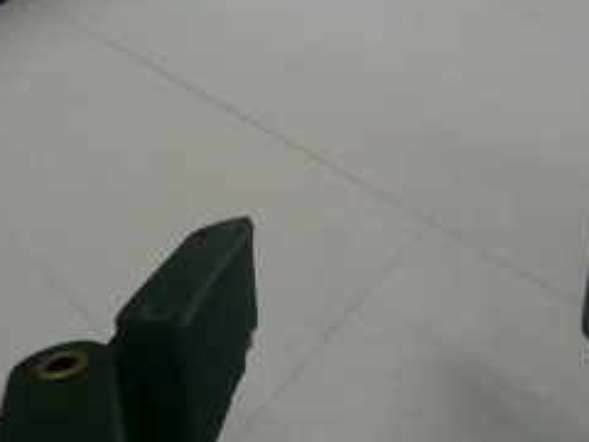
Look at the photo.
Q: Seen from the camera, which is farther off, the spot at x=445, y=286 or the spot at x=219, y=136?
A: spot at x=219, y=136
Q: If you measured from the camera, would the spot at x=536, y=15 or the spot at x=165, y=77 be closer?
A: spot at x=536, y=15
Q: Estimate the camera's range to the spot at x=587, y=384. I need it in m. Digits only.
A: 0.127
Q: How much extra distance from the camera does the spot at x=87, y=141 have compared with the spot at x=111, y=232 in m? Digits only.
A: 0.036
